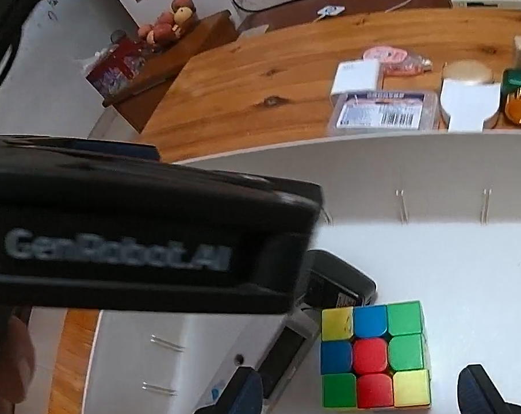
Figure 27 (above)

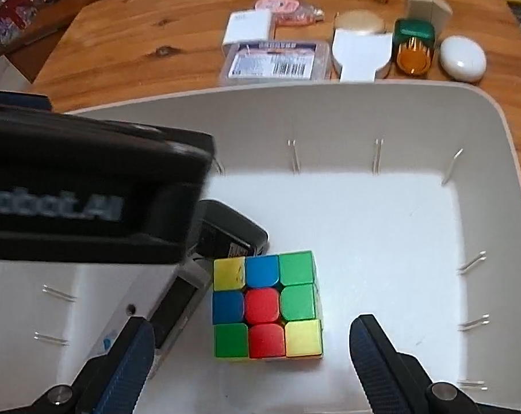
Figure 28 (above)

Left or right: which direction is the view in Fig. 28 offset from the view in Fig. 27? right
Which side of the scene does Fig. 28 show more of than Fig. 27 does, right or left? right
